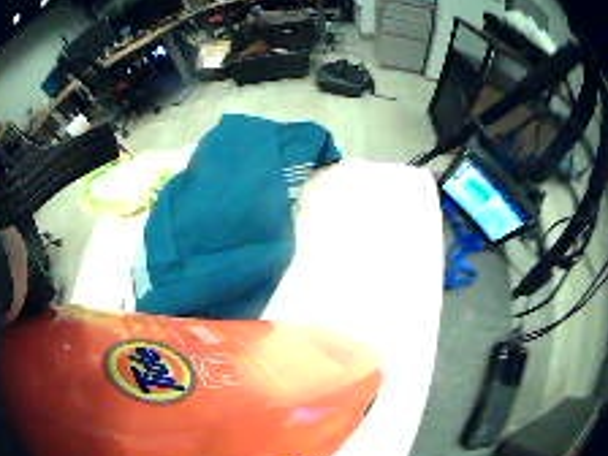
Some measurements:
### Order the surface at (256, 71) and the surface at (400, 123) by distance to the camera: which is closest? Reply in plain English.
The surface at (400, 123) is the nearer one.

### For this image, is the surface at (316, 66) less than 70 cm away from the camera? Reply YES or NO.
NO

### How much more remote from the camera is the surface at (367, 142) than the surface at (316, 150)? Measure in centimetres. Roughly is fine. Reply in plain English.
80 cm more distance.

